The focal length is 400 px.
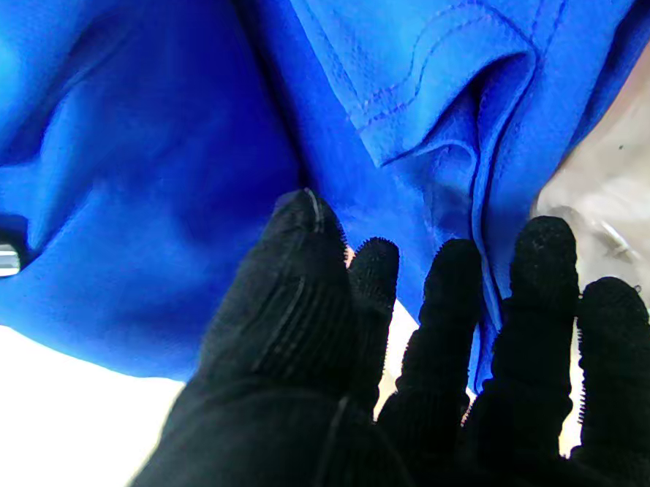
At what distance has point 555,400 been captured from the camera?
3.71 inches

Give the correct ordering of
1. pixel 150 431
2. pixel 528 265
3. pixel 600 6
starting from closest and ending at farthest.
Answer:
pixel 600 6 < pixel 528 265 < pixel 150 431

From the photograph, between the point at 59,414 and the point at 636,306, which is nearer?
the point at 636,306

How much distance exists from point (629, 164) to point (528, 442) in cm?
7.5

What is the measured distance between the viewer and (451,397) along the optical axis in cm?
11.2

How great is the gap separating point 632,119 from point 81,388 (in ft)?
1.85

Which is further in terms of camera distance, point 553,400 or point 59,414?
point 59,414

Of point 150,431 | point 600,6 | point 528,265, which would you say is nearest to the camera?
point 600,6

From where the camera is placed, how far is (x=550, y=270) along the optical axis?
101 mm

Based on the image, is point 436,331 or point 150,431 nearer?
point 436,331

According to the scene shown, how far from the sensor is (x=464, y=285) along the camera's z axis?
0.409 feet

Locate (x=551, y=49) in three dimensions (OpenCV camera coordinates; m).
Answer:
(0.053, -0.046, 0.088)

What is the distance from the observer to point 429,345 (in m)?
0.12

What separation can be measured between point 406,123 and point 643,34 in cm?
6.1

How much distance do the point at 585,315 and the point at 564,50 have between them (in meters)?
0.07

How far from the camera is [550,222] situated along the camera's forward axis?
0.10 metres

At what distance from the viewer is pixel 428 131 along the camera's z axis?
0.380 ft

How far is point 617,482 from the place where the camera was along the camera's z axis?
0.08m

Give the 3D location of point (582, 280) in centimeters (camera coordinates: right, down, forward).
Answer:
(8.9, 1.3, 12.7)

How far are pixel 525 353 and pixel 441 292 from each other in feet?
0.11

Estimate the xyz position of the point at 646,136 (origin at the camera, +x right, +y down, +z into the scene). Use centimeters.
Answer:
(7.8, -2.6, 8.8)

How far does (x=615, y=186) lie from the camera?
0.10 metres
